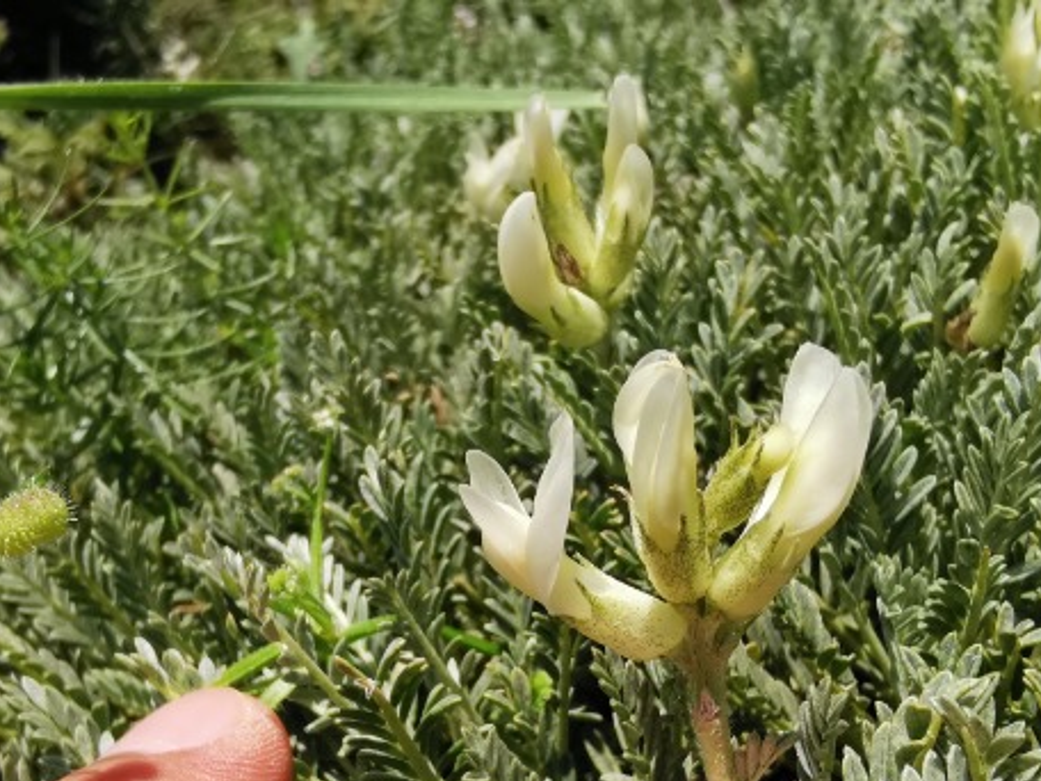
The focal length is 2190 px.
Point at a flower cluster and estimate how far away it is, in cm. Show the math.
Location: (681, 512)
Endpoints: (503, 576), (868, 435)
Span in pixels = √((868 - 503)² + (576 - 435)²) = 391 px
Physical span ≈ 2.2 cm
Distance = focal length × physical span / span in pixels = 2190 × 2.2 / 391 = 12.3 cm
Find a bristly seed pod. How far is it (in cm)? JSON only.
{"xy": [23, 521], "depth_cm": 13.1}
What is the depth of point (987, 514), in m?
0.14
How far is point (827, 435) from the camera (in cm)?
12.2
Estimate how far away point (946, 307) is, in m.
0.17
